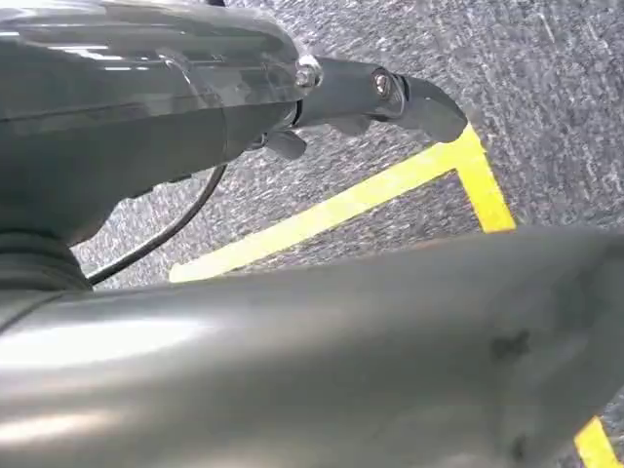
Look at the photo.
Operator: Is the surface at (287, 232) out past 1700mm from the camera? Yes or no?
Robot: No.
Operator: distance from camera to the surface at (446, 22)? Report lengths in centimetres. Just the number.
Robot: 55.6
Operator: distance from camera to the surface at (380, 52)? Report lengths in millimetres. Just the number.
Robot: 596
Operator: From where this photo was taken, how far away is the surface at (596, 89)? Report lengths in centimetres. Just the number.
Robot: 49.2
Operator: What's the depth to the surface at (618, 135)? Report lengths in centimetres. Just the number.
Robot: 48.8
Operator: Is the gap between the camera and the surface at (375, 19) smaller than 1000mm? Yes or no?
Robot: Yes.
